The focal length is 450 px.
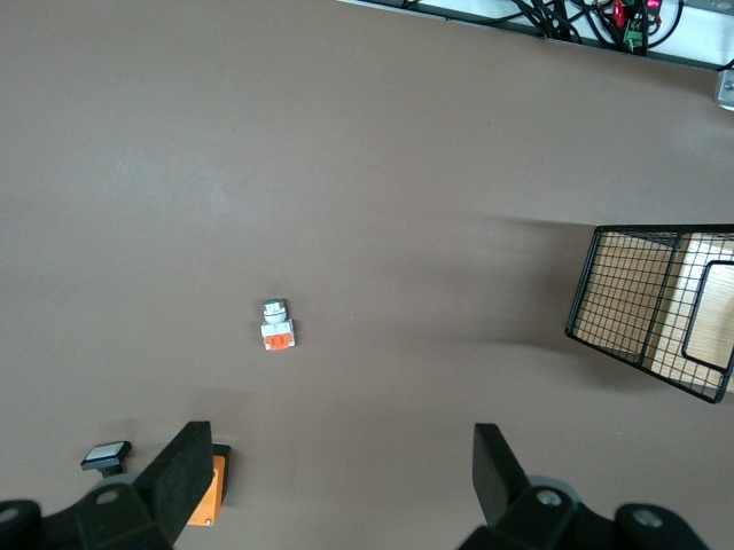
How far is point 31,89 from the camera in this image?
53.7cm

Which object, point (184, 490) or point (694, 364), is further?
point (694, 364)

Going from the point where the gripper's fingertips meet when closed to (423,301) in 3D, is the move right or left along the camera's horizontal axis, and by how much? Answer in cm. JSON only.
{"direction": "right", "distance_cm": 8.2}

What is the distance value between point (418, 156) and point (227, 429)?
447 mm

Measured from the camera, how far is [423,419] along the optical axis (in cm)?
62.2

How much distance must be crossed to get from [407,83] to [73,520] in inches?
22.40

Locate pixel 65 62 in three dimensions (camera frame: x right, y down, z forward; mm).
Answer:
(-371, -265, 536)

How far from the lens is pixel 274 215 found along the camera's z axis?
575mm

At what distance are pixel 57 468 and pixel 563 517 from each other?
28.02 inches

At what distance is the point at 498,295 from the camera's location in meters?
0.607

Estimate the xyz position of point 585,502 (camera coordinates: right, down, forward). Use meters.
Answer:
(0.318, 0.330, 0.652)

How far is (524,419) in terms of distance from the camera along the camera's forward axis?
631 millimetres

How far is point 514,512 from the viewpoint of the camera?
3.94 inches

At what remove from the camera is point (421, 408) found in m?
0.619

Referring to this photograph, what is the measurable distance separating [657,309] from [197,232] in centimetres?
54.3

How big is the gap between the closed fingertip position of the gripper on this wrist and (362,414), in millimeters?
467

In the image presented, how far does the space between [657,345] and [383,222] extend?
1.115 feet

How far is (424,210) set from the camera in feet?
1.925

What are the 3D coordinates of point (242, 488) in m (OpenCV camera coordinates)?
(-0.179, 0.292, 0.617)

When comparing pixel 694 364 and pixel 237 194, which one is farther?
pixel 237 194

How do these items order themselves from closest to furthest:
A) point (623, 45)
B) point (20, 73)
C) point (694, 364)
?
point (694, 364), point (20, 73), point (623, 45)

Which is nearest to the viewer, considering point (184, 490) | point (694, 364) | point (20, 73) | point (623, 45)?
point (184, 490)

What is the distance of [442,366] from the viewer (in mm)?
614

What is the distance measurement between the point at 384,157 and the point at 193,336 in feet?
1.130

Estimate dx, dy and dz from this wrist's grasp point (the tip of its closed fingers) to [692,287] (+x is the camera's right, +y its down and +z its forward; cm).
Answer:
(32.5, -5.5, 26.6)

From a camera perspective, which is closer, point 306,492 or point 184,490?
point 184,490

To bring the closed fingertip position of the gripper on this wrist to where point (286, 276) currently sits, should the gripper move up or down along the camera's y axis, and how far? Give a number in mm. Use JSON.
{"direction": "up", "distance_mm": 67}
